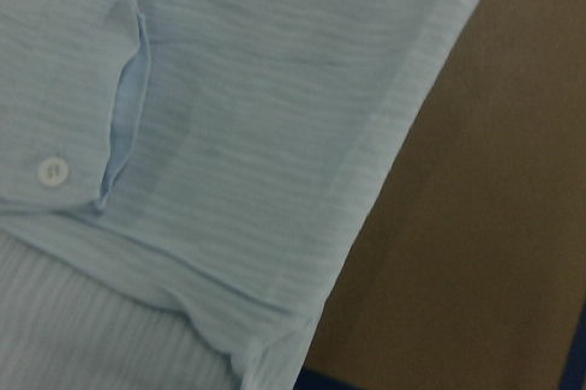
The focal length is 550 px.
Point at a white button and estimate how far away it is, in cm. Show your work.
Location: (53, 169)
Edges: (37, 171), (69, 171)
Size in pixels = 69 − 37 = 32 px
Physical size ≈ 1.3 cm
Distance = focal length × physical size / size in pixels = 550 × 1.3 / 32 = 22.3 cm
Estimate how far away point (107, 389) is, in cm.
21.9
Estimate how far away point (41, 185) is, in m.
0.230
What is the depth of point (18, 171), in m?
0.231
